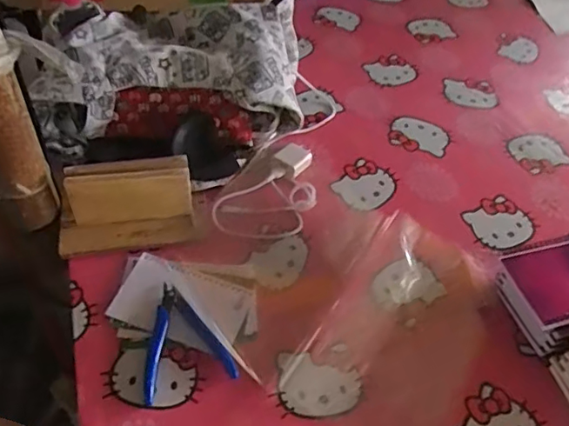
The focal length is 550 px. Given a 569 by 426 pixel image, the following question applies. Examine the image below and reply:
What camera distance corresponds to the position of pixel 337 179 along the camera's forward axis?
69.3cm

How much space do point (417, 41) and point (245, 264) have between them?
54.4 cm

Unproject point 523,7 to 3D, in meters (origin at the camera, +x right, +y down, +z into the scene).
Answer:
(0.438, -0.377, 1.009)

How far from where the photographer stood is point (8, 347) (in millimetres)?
1362

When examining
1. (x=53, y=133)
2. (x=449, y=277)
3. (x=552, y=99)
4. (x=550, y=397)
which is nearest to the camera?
(x=550, y=397)

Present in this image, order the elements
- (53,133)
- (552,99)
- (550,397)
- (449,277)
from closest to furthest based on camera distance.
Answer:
(550,397), (449,277), (53,133), (552,99)

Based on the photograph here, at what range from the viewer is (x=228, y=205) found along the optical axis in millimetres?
634

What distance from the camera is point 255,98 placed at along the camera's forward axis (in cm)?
65.6

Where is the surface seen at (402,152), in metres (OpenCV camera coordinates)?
(0.157, -0.081, 0.735)

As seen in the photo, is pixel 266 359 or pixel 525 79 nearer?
pixel 266 359

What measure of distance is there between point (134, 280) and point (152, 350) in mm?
80

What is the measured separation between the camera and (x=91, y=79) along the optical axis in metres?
0.659

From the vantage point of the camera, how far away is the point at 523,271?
0.533 metres

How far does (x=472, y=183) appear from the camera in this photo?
0.696 meters

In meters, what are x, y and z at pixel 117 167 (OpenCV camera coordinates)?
(-0.175, -0.048, 0.573)

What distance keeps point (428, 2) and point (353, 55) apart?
25.6 cm

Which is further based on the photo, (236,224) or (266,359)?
(236,224)

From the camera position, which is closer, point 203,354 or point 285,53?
point 203,354

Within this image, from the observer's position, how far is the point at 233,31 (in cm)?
70.8

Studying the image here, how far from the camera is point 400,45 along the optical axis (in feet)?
2.976

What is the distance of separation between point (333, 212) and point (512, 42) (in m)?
0.512

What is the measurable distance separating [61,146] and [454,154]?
504 mm

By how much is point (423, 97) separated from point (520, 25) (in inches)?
11.77
